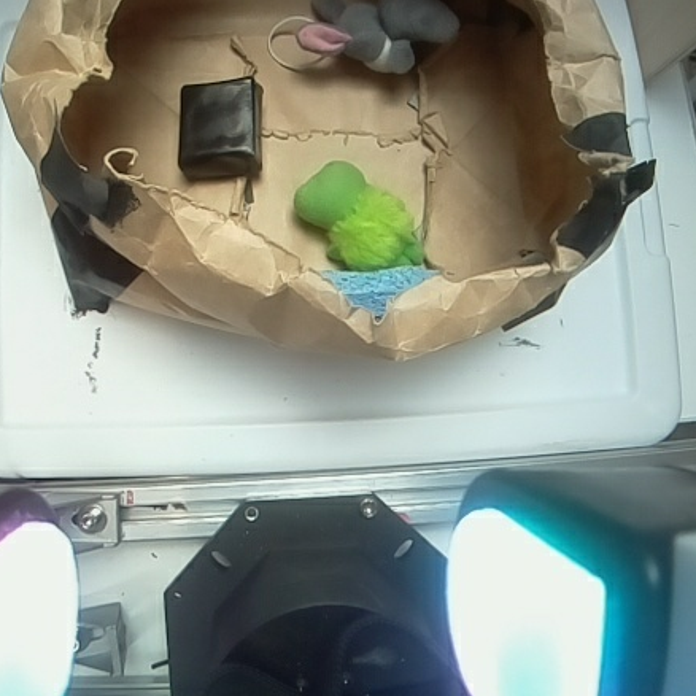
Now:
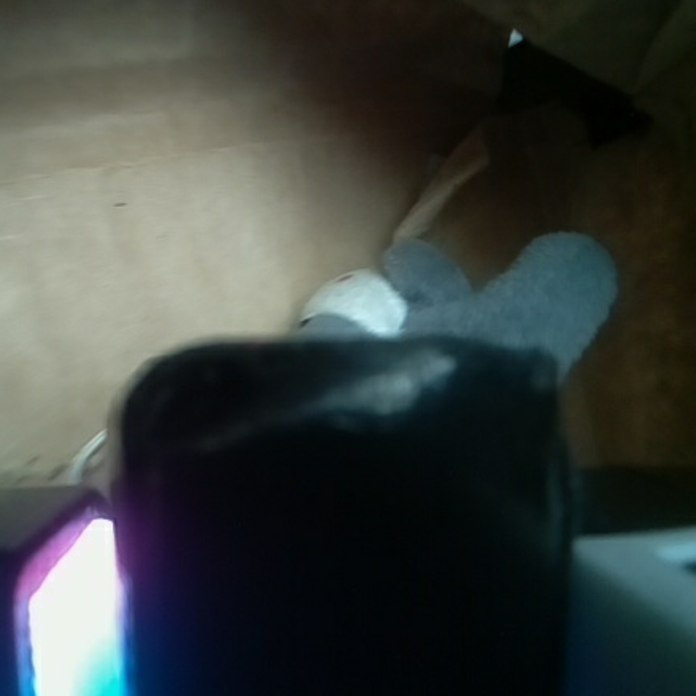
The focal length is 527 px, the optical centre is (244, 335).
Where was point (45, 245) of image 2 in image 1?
[291, 55]
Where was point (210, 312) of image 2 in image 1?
[360, 103]
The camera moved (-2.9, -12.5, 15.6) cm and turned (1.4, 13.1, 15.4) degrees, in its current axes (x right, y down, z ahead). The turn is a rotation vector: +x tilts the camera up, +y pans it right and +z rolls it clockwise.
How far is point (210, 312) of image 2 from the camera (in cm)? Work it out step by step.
Same point in image 1: (360, 103)
Lens distortion: small
Corrected for the turn = (360, 103) rotated by (-1.4, -13.1, -15.4) degrees = (176, 114)
Parallax in y = 114 - 312 = -198 px
Pixels from centre = 114 - 335 = -221 px
Depth = (focal length * move down - pixels from centre * move ahead) / parallax = (527 * (-12.5) - (-221) * 15.6) / (-198) = (-6587.5 - (-3447.6)) / (-198) = -3139.9 / (-198) = 15.9 cm
